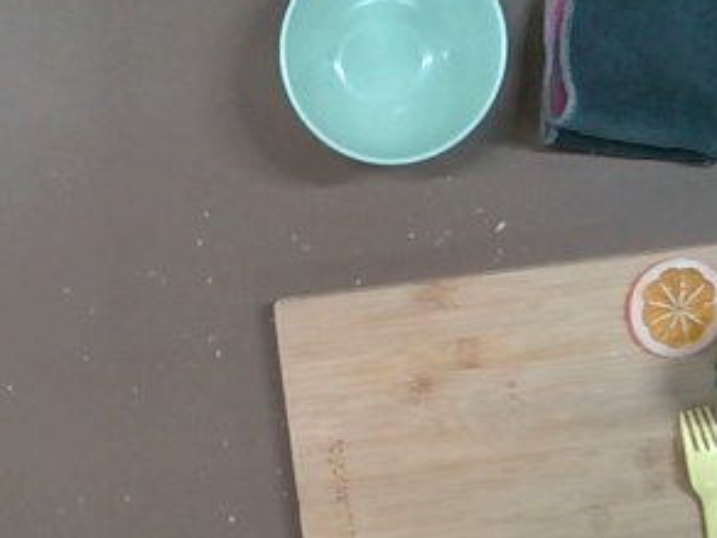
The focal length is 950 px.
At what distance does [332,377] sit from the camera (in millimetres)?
569

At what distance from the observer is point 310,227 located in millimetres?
573

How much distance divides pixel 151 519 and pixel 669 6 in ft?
1.402

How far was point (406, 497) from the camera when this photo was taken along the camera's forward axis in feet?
1.905

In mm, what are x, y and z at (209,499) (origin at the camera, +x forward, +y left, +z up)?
(582, 93, -144)

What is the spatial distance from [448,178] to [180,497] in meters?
0.255

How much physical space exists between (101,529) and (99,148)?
23.7 cm

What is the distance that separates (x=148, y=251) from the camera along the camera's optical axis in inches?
22.20

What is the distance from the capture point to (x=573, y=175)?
1.926ft

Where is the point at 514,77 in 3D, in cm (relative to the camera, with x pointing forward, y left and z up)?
(57.8, -8.9, 11.1)

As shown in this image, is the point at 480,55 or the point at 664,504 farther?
the point at 664,504

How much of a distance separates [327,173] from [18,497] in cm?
27.9

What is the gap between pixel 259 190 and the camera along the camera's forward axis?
568 millimetres

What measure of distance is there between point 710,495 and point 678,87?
239mm

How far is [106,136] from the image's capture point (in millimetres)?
555

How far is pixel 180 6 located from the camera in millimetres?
553

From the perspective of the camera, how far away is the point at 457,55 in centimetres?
54.3

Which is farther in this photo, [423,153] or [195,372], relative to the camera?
[195,372]

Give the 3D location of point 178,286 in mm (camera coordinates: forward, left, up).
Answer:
(568, 110, -11)

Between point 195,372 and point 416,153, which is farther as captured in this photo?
point 195,372

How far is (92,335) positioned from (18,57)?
17.1cm
